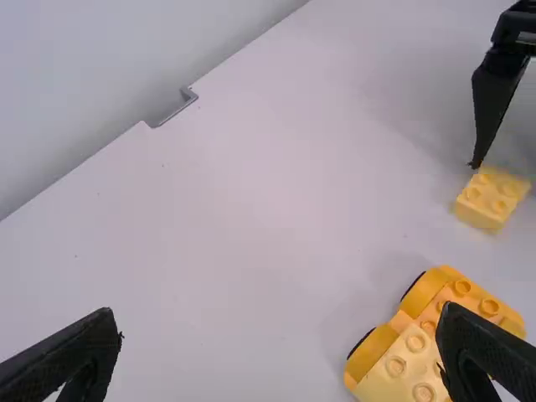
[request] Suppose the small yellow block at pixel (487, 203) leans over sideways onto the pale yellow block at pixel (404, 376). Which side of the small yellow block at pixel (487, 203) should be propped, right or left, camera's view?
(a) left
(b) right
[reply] (a)
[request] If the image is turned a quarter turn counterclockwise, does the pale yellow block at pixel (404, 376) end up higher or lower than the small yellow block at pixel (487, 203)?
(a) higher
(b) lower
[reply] (b)
